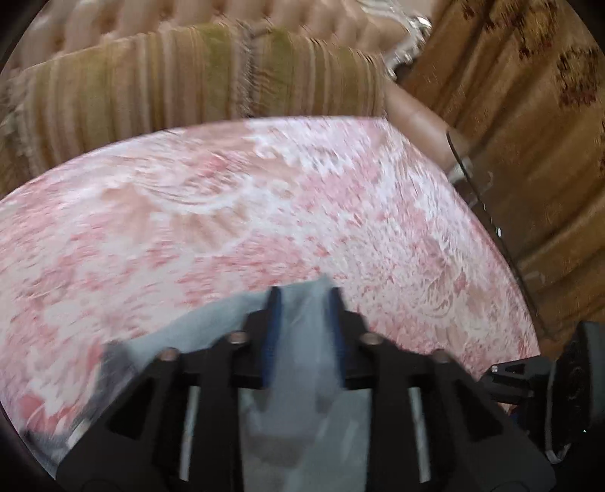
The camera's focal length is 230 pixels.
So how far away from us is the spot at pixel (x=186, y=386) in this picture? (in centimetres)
6.0cm

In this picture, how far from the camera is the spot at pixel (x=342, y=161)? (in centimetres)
26.1cm

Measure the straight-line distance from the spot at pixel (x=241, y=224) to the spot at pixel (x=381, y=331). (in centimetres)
13.8cm

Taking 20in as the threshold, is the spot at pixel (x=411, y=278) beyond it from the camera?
no

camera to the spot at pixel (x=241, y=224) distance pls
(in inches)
6.7in

